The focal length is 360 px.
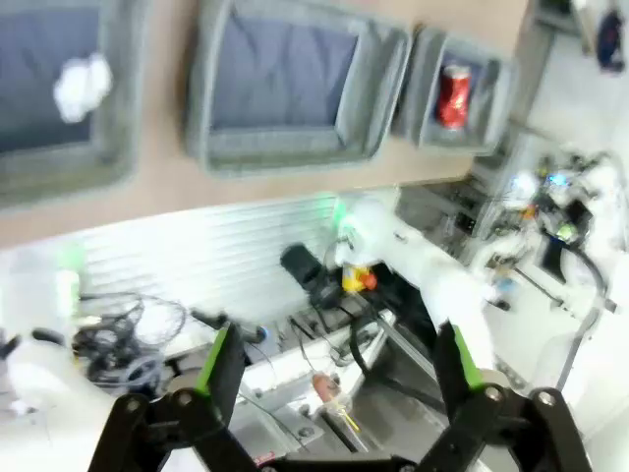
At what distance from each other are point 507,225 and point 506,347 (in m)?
2.274

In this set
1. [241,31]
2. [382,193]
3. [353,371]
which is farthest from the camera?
[353,371]

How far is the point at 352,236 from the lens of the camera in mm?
921

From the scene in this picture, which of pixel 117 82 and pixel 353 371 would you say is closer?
pixel 117 82

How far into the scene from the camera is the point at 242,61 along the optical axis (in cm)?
39.4

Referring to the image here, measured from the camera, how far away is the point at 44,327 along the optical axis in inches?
15.53

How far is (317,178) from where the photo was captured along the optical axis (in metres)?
0.601

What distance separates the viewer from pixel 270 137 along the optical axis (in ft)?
1.606

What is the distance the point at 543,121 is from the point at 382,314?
9.609 feet

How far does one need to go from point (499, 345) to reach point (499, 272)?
6.299ft

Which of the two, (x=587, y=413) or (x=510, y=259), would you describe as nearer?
(x=510, y=259)

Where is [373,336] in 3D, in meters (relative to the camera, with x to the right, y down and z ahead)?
(0.201, 0.344, 1.247)

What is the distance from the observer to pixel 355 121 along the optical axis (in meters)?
0.536

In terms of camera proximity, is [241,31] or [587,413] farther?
[587,413]

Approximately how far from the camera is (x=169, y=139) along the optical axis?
40.6cm

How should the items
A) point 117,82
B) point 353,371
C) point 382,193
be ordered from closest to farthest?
point 117,82 < point 382,193 < point 353,371

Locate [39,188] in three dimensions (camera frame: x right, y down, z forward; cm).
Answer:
(-28.7, -5.5, 28.5)

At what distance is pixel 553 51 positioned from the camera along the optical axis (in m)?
2.556

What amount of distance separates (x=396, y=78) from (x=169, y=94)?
0.310 metres

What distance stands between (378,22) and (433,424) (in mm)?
3233

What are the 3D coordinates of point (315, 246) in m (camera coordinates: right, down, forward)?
(-0.006, 0.013, 0.939)

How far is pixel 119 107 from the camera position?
327 mm

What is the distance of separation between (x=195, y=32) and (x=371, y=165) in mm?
416
